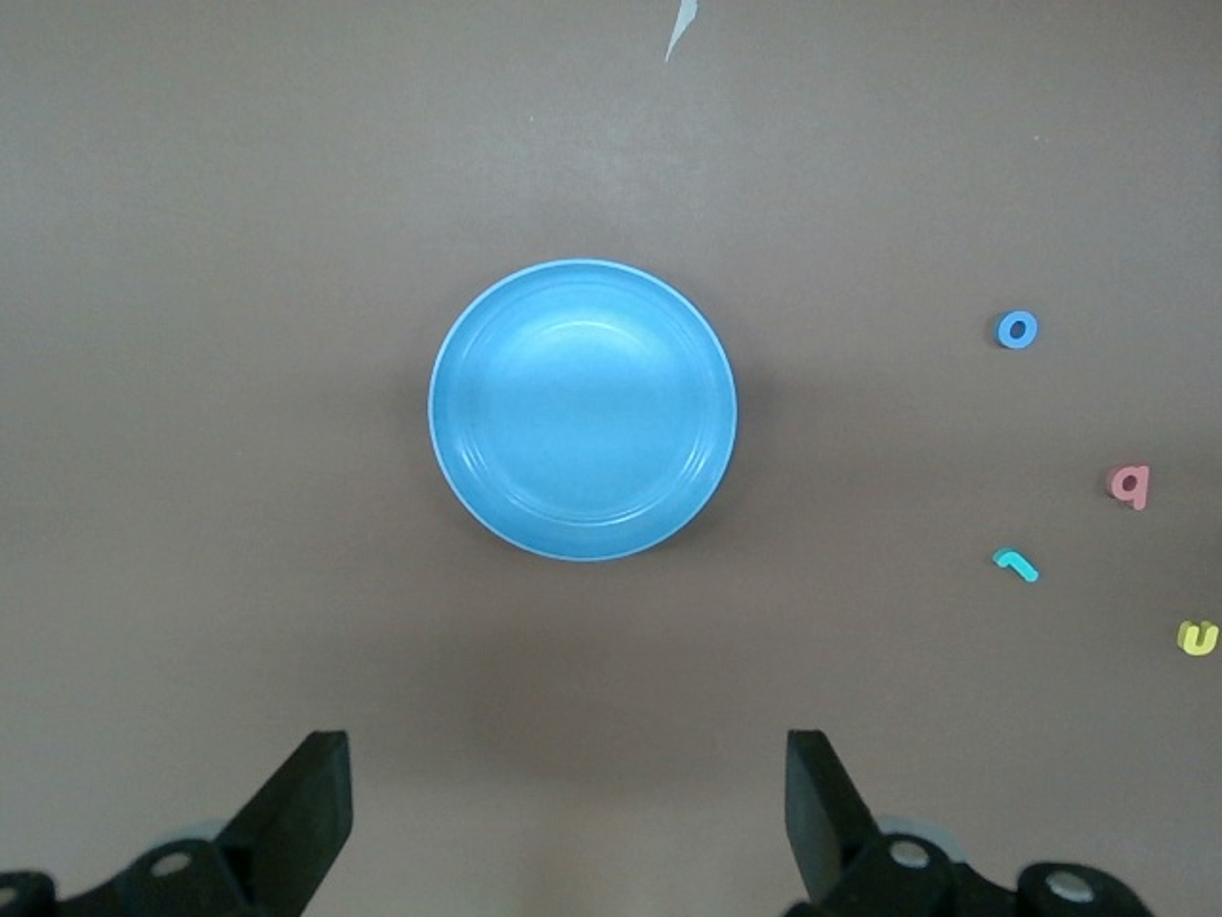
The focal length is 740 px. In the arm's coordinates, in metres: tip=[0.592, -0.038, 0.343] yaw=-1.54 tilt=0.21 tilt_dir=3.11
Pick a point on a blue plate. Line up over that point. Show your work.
Blue plate: pixel (583, 411)
Where the gripper would land: (607, 406)
Offset right in the image ≈ -0.017 m
Offset up in the image ≈ -0.002 m
Image right, in the arm's axes = (cos(yaw), sin(yaw)) = (cos(-1.54), sin(-1.54)) = (0.031, -1.000)
Image up, in the arm's axes = (-sin(yaw), cos(yaw)) = (1.000, 0.031)
Move = offset right × image right + offset up × image up = -0.017 × (0.031, -1.000) + (-0.002) × (1.000, 0.031) = (-0.003, 0.017) m
New position = tip + move = (0.592, -0.038) + (-0.003, 0.017) = (0.589, -0.021) m
Distance to move = √((-0.003)² + 0.017²) = 0.017 m
Lined up already (within 0.02 m)? 0.017 < 0.02, so yes
